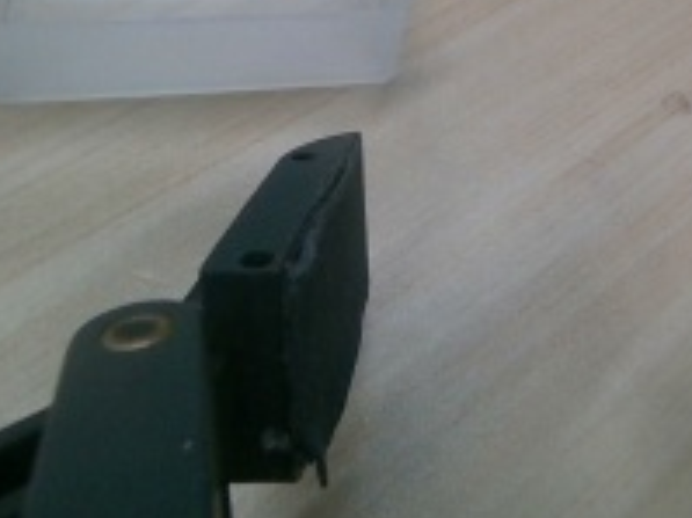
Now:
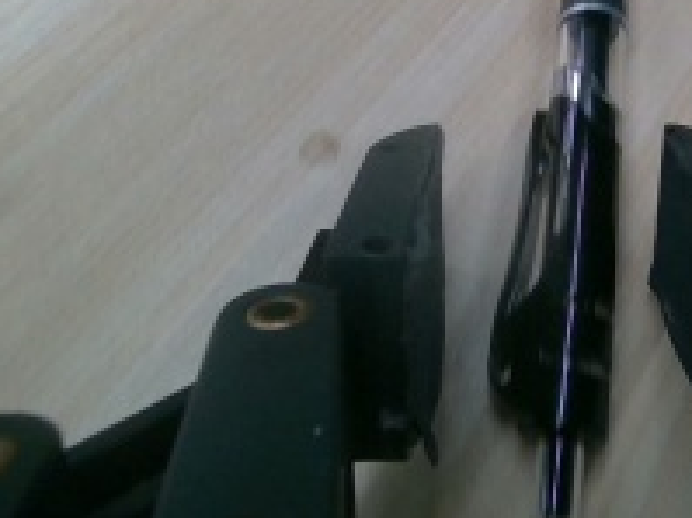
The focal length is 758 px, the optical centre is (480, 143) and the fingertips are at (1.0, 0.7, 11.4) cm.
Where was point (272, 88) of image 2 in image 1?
[643, 50]
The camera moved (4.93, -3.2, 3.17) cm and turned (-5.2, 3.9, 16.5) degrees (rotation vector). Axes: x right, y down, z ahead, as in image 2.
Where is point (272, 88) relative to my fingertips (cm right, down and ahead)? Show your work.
Same point in image 1: (643, 50)
Lens distortion: small
Without the rotation = (643, 50) rotated by (5.2, -3.9, -16.5) degrees = (550, -54)
Disparity in x = 550 - 272 = 278 px
Pixels from centre = 550 - 480 = 70 px
Depth = (focal length · move right - pixels from centre · move ahead) / disparity = (758 · 4.93 - 70 · 3.17) / 278 = (3736.94 - 221.9) / 278 = 3515.04 / 278 = 12.6 cm
Right of the camera = (x - centre x) · depth / focal length = (272 - 480) · 12.6 / 758 = -3.5 cm
Down from the camera = (y - centre y) · depth / focal length = (88 - 143) · 12.6 / 758 = -0.9 cm
Offset = (right, down, depth) - fingertips = (-3.5, -0.9, 12.6) - (1.0, 0.7, 11.4) = (-4.5, -1.6, 1.2) cm
If I closed now, would that point be between the fingertips? no
